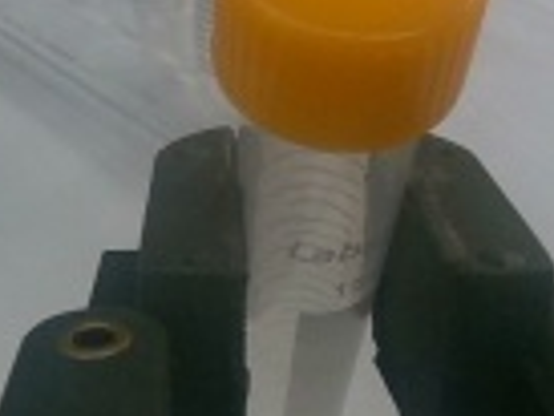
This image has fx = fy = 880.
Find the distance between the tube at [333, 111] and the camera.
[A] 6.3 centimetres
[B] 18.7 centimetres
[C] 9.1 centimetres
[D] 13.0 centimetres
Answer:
A
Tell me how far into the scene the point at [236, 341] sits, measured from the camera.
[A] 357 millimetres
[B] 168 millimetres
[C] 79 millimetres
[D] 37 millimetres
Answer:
C
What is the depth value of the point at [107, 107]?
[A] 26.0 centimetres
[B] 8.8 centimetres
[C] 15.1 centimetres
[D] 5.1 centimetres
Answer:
A
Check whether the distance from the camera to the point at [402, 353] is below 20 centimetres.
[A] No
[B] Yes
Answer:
B
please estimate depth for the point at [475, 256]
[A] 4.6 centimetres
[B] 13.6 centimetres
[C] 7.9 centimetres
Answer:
C
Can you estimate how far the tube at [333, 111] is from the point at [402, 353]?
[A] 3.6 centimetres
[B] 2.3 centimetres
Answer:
A
